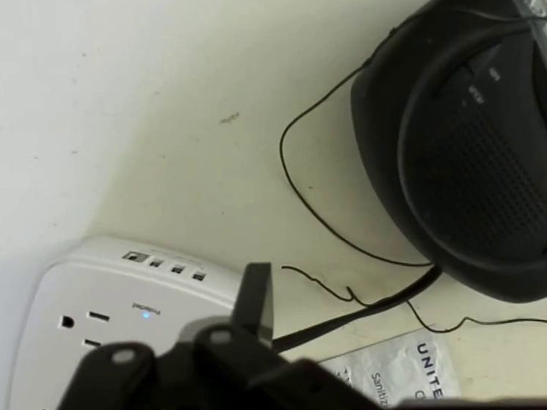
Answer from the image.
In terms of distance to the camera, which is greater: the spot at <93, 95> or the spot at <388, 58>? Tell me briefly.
Looks like the spot at <93, 95>.

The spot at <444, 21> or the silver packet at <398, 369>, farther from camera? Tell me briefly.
The silver packet at <398, 369>, by depth.

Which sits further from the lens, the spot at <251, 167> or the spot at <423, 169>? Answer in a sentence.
I think the spot at <251, 167>.

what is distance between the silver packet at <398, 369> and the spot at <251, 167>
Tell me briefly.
Best guess: 12.6 centimetres.

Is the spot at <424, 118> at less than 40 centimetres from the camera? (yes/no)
Yes

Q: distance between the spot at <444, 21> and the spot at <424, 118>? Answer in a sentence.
They're about 3.7 centimetres apart.

